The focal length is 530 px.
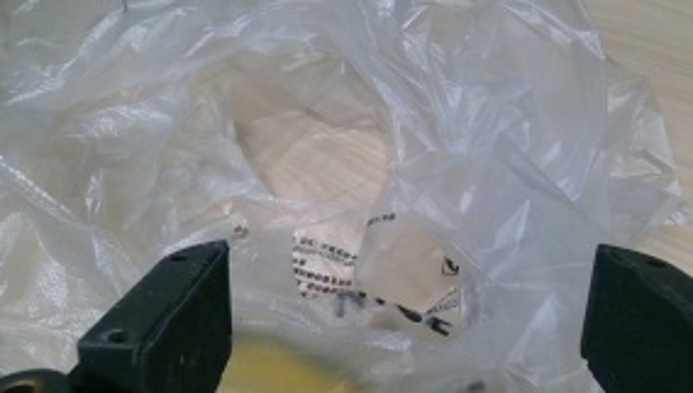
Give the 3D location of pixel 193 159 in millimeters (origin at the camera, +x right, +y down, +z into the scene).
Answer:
(-75, -18, 265)

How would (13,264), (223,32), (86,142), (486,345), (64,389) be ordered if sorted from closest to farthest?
(64,389)
(486,345)
(13,264)
(86,142)
(223,32)

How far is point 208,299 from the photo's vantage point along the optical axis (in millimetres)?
87

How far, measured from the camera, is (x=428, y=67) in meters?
0.19

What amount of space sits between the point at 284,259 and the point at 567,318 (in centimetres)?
14.4

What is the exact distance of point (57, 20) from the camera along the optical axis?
258mm

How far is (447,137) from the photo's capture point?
18.5 centimetres

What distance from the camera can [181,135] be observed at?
254 mm

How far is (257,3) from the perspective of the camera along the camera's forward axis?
24.8 centimetres

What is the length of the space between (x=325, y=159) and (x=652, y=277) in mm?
214

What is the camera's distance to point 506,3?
7.35 inches

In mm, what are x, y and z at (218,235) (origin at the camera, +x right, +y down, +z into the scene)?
(-61, 19, 252)

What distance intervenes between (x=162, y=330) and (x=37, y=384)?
0.01 m

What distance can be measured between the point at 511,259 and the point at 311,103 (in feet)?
0.55

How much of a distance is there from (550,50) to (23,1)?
27.6 cm

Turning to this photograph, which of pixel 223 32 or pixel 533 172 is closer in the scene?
pixel 533 172

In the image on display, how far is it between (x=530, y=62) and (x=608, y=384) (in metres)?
0.13

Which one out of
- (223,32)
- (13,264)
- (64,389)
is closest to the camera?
(64,389)

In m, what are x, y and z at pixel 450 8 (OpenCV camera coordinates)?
(0.037, -0.066, 0.192)

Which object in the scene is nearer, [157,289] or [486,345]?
[157,289]

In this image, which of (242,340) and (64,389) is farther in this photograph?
(242,340)

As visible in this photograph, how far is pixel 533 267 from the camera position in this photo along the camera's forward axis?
0.472 feet

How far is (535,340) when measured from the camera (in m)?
0.13
